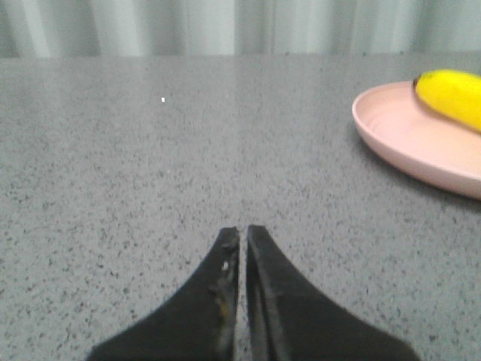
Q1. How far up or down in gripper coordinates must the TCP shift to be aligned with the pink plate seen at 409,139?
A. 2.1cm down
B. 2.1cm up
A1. A

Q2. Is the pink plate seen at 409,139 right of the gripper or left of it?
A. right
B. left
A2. A

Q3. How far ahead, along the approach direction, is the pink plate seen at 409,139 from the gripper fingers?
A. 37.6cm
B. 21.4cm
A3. B

